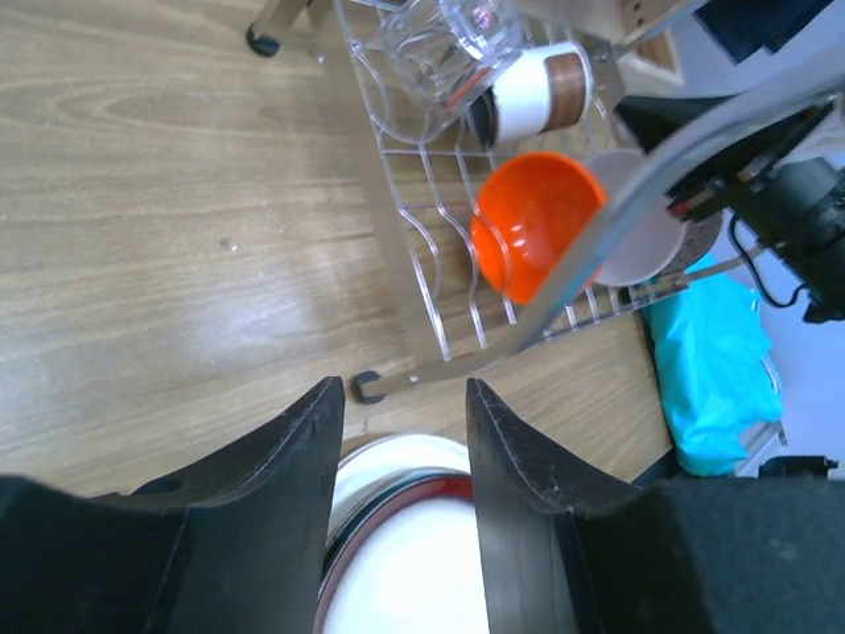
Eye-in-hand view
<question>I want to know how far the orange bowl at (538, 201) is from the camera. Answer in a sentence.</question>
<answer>The image puts the orange bowl at a depth of 0.389 m.</answer>
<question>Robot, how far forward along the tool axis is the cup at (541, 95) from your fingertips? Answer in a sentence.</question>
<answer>The fingertips would come level with the cup at (541, 95) after a forward move of 0.312 m.</answer>
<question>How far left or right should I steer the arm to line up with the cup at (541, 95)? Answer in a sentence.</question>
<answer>For the fingers to line up with the cup at (541, 95), the hand should shift 0.097 m right.</answer>
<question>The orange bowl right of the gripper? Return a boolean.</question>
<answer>True</answer>
